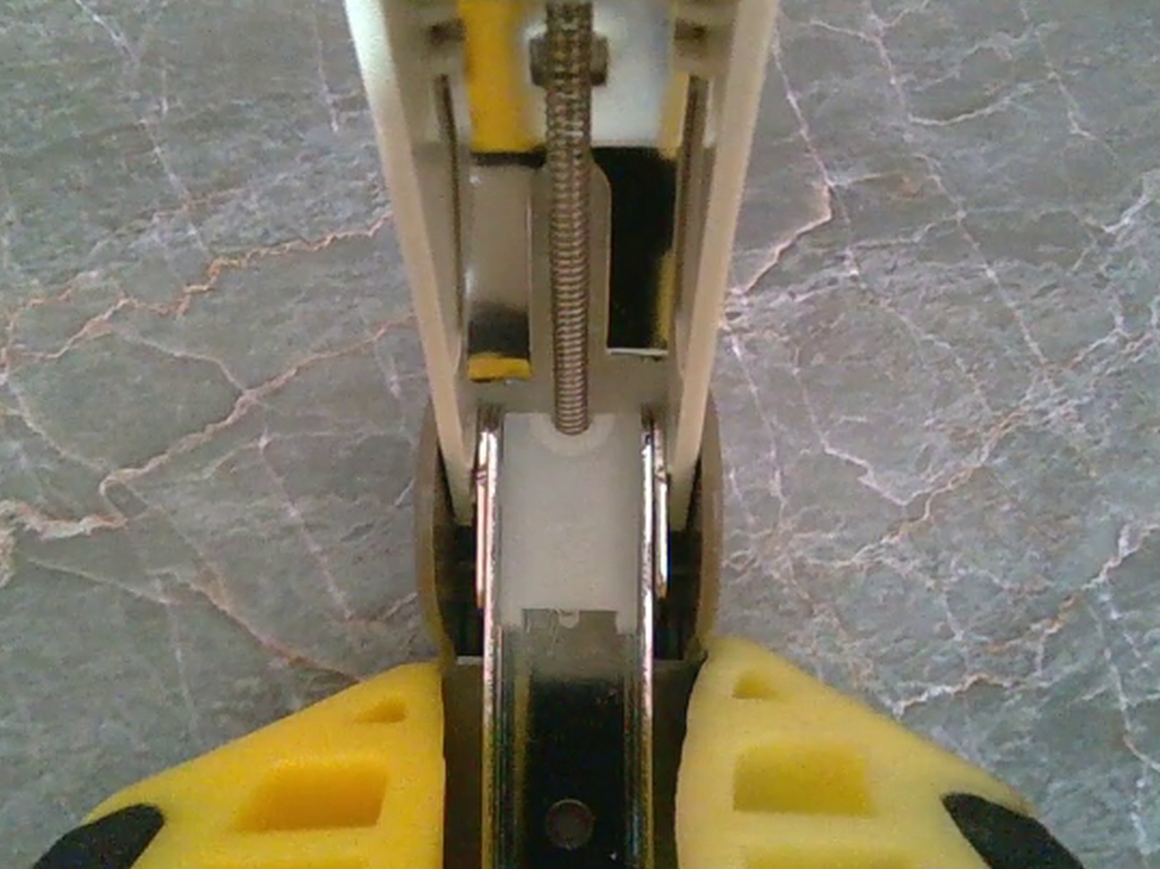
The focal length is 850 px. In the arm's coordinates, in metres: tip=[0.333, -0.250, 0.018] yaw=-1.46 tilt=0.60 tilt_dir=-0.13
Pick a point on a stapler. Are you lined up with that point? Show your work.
Stapler: pixel (571, 500)
Where the gripper would land if it went straight down: (572, 704)
Error right in the picture: about -0.003 m
Error up in the picture: about 0.022 m
Picture right, in the arm's axes = (cos(yaw), sin(yaw)) = (cos(-1.46), sin(-1.46)) = (0.111, -0.994)
Picture up, in the arm's axes = (-sin(yaw), cos(yaw)) = (0.994, 0.111)
Move = error right * picture right + error up * picture up = -0.003 * (0.111, -0.994) + 0.022 * (0.994, 0.111) = (0.022, 0.005) m
New position = tip + move = (0.333, -0.250) + (0.022, 0.005) = (0.355, -0.245) m
Distance to move = sqrt(0.022^2 + 0.005^2) = 0.023 m
Lined up (within 0.02 m)? 0.023 >= 0.02, so no
